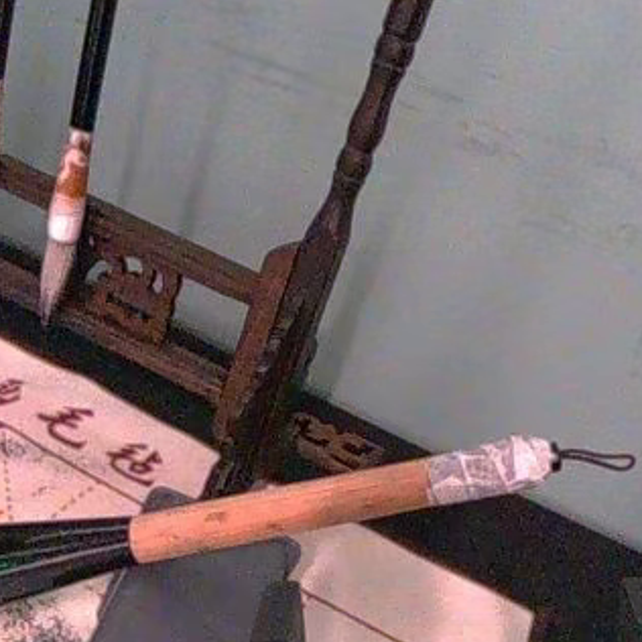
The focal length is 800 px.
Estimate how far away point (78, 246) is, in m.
0.321
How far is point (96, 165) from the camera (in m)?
0.461
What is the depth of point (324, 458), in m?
0.406
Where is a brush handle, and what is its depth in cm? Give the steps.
Pixel: (508, 464)
Opposite edges: (131, 543), (555, 456)
Size in pixels = sqrt((555 - 131)**2 + (543 - 456)**2) = 433 px
Actual size ~ 11.5 cm
Depth = focal length * actual size / size in pixels = 800 * 11.5 / 433 = 21.2 cm
